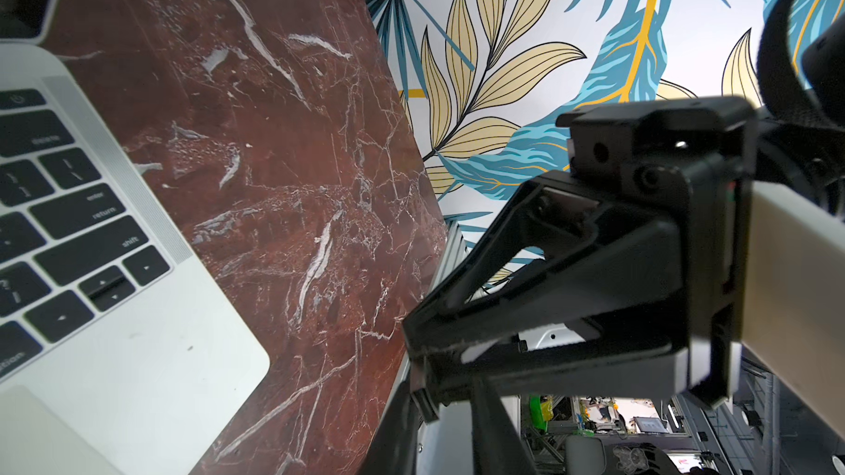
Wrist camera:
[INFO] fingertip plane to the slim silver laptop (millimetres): 51
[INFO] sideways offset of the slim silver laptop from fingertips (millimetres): left: 163
